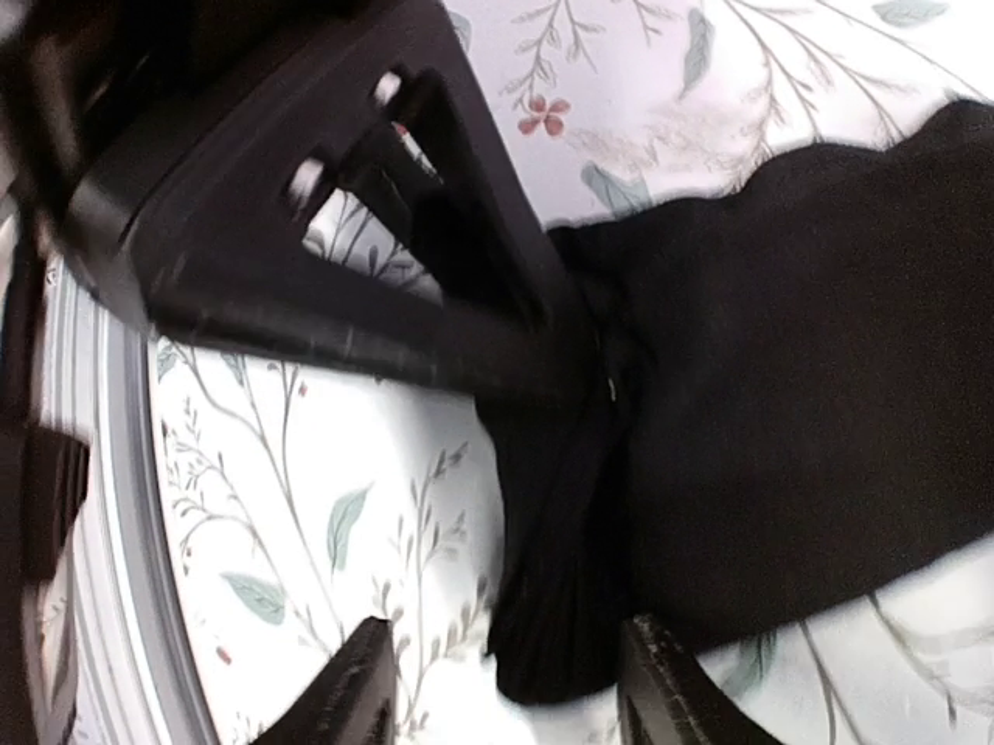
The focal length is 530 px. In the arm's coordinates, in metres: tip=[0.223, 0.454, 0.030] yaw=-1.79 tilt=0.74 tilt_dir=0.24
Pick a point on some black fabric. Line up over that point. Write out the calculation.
Black fabric: pixel (781, 450)
Where the gripper would land: (525, 624)
Error right in the image ≈ 0.053 m
Error up in the image ≈ 0.034 m
Image right, in the arm's axes = (cos(yaw), sin(yaw)) = (cos(-1.79), sin(-1.79)) = (-0.217, -0.976)
Image up, in the arm's axes = (-sin(yaw), cos(yaw)) = (0.976, -0.217)
Move = error right · image right + error up · image up = 0.053 · (-0.217, -0.976) + 0.034 · (0.976, -0.217) = (0.022, -0.059) m
Target = tip + move = (0.223, 0.454) + (0.022, -0.059) = (0.245, 0.395) m
Length of the move = √(0.022² + (-0.059)²) = 0.063 m
Lined up before the move (within 0.02 m)? 0.063 ≥ 0.02, so no
